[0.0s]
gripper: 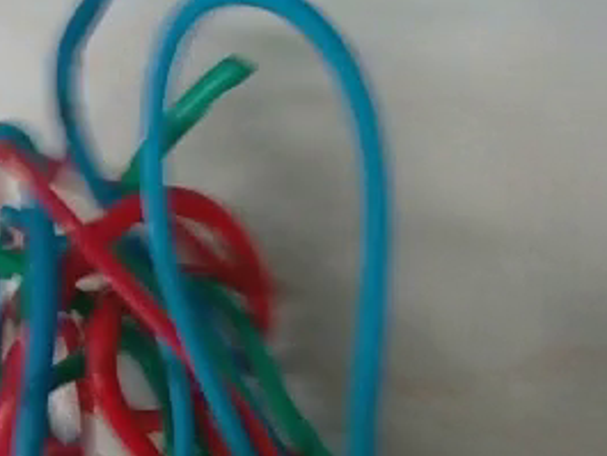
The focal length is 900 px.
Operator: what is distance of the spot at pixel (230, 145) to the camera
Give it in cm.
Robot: About 12.8 cm.
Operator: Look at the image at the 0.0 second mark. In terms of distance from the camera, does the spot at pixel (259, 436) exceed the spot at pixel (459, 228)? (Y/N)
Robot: N.
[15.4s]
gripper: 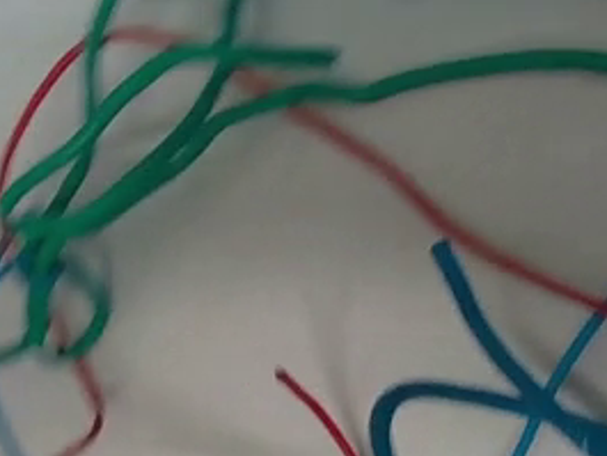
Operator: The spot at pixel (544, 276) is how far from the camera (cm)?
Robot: About 14.1 cm.
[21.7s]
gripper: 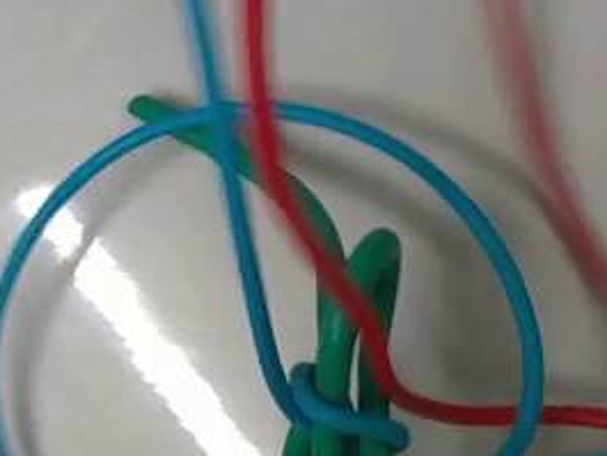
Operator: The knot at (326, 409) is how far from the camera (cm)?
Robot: About 8.0 cm.
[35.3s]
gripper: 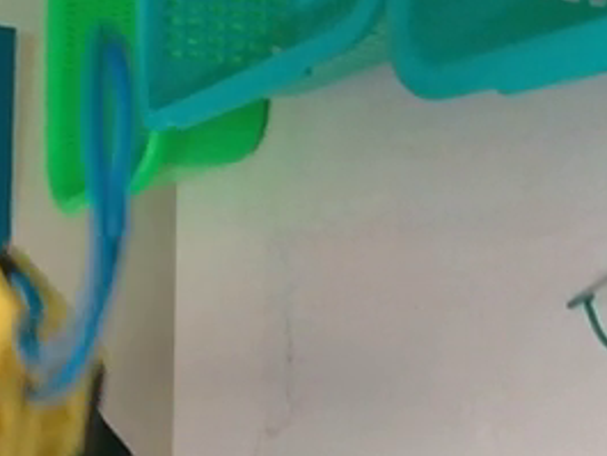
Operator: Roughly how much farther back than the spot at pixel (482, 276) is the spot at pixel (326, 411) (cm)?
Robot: About 11.4 cm.
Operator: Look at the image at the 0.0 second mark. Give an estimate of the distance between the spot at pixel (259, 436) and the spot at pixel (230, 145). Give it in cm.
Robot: About 5.0 cm.
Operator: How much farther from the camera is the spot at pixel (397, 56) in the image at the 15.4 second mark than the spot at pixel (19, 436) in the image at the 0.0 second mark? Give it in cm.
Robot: 6.1 cm.
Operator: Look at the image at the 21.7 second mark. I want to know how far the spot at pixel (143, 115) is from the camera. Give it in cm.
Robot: About 10.4 cm.
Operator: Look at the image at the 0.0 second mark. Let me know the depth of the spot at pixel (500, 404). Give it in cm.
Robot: About 10.9 cm.
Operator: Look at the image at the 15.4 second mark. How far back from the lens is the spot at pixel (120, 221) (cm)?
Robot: About 18.1 cm.
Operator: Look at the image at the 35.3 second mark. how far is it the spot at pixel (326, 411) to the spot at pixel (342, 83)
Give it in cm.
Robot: About 20.7 cm.
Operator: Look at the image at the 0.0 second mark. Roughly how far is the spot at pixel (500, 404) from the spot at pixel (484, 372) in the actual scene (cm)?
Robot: About 0.4 cm.
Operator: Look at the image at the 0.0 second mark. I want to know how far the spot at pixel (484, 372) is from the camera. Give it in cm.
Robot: About 11.1 cm.
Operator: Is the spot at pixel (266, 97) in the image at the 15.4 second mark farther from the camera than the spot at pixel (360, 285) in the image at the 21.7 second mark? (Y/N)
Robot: Y.
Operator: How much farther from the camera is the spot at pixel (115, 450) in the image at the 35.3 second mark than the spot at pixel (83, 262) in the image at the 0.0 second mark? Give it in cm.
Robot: 13.5 cm.
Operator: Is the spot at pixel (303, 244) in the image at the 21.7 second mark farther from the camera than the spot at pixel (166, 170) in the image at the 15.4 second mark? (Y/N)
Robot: N.
